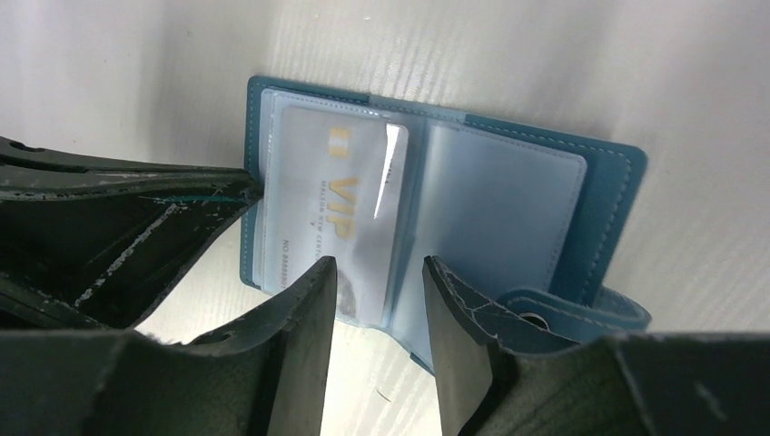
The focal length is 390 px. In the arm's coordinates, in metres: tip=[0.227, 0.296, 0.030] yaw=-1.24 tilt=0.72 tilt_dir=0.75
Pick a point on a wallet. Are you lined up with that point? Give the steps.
Wallet: pixel (405, 181)
Going straight down, the gripper lands at: (388, 254)
Offset right in the picture ≈ 0.006 m
Offset up in the picture ≈ 0.031 m
Picture right, in the arm's axes = (cos(yaw), sin(yaw)) = (cos(-1.24), sin(-1.24)) = (0.325, -0.946)
Picture up, in the arm's axes = (-sin(yaw), cos(yaw)) = (0.946, 0.325)
Move = offset right * picture right + offset up * picture up = 0.006 * (0.325, -0.946) + 0.031 * (0.946, 0.325) = (0.031, 0.004) m
Target = tip + move = (0.227, 0.296) + (0.031, 0.004) = (0.258, 0.300) m
Length of the move = sqrt(0.031^2 + 0.004^2) = 0.031 m
Lined up (within 0.02 m)? 0.031 >= 0.02, so no
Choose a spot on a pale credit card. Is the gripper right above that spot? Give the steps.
Pale credit card: pixel (335, 172)
Going straight down, the gripper lands at: (388, 254)
Offset right in the picture ≈ -0.024 m
Offset up in the picture ≈ 0.032 m
Picture right, in the arm's axes = (cos(yaw), sin(yaw)) = (cos(-1.24), sin(-1.24)) = (0.325, -0.946)
Picture up, in the arm's axes = (-sin(yaw), cos(yaw)) = (0.946, 0.325)
Move = offset right * picture right + offset up * picture up = -0.024 * (0.325, -0.946) + 0.032 * (0.946, 0.325) = (0.022, 0.033) m
Target = tip + move = (0.227, 0.296) + (0.022, 0.033) = (0.249, 0.329) m
Length of the move = sqrt(0.022^2 + 0.033^2) = 0.040 m
Lined up (within 0.02 m)? 0.040 >= 0.02, so no
